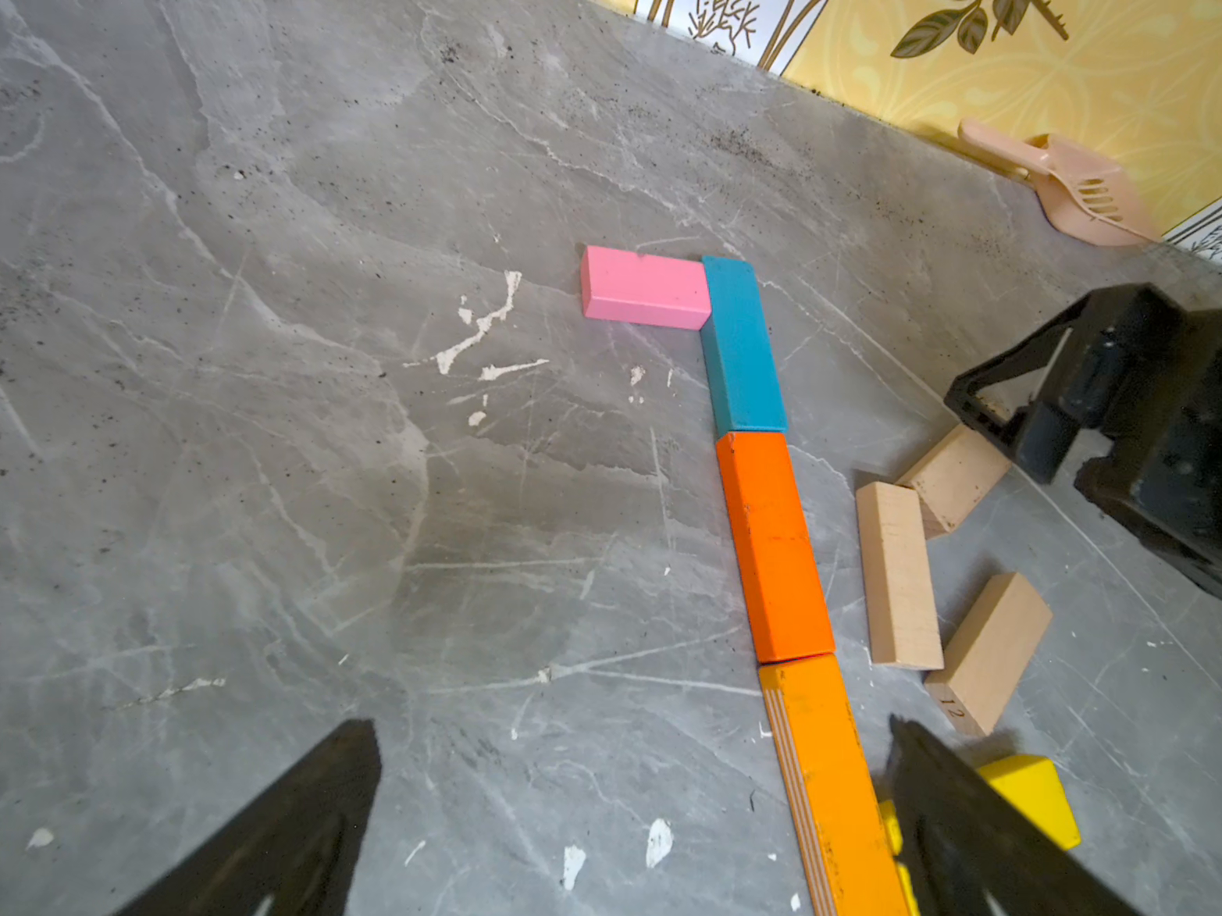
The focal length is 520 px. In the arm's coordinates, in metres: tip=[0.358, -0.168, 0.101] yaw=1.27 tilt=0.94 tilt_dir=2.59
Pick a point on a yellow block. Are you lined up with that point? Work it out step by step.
Yellow block: pixel (1037, 790)
Where the gripper would land if it went straight down: (534, 733)
Offset right in the picture ≈ 0.200 m
Offset up in the picture ≈ -0.022 m
Picture right, in the arm's axes = (cos(yaw), sin(yaw)) = (cos(1.27), sin(1.27)) = (0.296, 0.955)
Picture up, in the arm's axes = (-sin(yaw), cos(yaw)) = (-0.955, 0.296)
Move = offset right * picture right + offset up * picture up = 0.200 * (0.296, 0.955) + (-0.022) * (-0.955, 0.296) = (0.080, 0.184) m
New position = tip + move = (0.358, -0.168) + (0.080, 0.184) = (0.438, 0.016) m
Length of the move = sqrt(0.080^2 + 0.184^2) = 0.201 m
Lined up (within 0.02 m)? 0.201 >= 0.02, so no
